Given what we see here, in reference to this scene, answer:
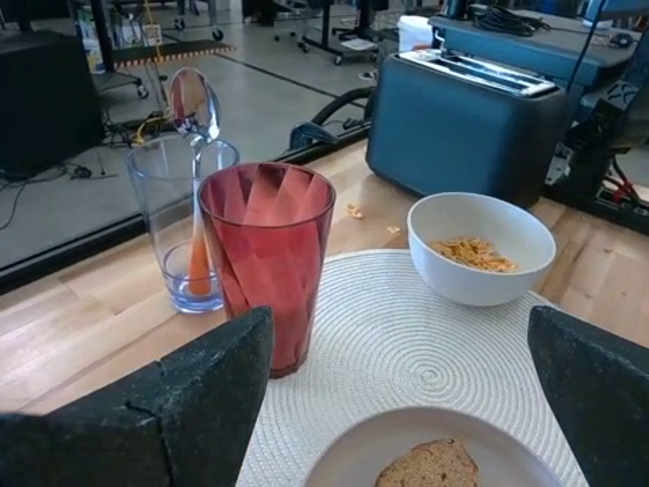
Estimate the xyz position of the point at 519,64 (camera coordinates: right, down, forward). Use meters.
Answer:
(0.455, -0.418, 0.981)

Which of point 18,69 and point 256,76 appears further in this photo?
point 256,76

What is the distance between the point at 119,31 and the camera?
3.667 m

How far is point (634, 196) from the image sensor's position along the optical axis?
0.605 m

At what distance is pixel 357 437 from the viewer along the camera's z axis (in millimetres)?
307

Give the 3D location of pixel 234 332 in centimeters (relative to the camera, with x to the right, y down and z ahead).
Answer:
(-1.8, 1.8, 9.0)

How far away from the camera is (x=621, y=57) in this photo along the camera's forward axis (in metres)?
0.910

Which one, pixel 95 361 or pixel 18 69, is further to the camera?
pixel 18 69

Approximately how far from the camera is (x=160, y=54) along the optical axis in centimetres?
385.6

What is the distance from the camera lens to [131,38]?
3719mm

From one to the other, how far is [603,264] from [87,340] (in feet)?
1.854

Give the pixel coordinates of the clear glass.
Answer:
(177, 223)

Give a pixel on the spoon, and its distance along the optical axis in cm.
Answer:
[191, 108], 35.8 cm

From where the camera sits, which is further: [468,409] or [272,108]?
[272,108]

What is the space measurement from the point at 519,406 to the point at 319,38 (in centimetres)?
546.9

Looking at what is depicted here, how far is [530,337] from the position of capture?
0.340ft

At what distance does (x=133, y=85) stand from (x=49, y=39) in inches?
50.60

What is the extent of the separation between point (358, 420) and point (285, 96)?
3.722 m

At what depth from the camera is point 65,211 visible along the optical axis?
2.088 m
